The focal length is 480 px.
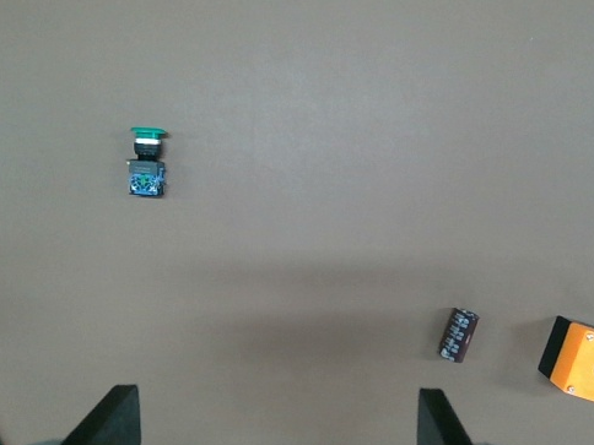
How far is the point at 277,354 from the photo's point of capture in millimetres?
594

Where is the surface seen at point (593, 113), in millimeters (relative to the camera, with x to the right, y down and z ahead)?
(358, -132, 558)

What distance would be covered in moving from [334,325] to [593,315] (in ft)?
1.075

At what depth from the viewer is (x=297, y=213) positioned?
1.895 ft

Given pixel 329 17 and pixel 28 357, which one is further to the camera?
pixel 28 357

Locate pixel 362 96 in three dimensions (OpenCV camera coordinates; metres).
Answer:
(0.078, -0.150, 0.563)

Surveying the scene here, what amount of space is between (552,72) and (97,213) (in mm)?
574

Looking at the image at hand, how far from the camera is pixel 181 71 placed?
566 mm

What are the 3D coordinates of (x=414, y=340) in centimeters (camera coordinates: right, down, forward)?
(14.7, 14.8, 58.8)

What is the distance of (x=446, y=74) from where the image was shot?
558mm

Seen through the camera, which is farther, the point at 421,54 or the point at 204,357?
the point at 204,357

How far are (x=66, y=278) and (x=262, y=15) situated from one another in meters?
0.397

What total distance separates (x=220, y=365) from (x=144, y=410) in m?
0.114

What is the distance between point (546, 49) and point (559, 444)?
500 mm

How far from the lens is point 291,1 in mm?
555

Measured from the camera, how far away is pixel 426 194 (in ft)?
1.875

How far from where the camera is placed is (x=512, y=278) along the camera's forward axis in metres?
0.579

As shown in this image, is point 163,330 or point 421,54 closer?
point 421,54

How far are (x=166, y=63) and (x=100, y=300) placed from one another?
0.986 ft

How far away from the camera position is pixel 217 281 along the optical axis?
0.587 meters

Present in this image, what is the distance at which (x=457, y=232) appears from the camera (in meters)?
0.575
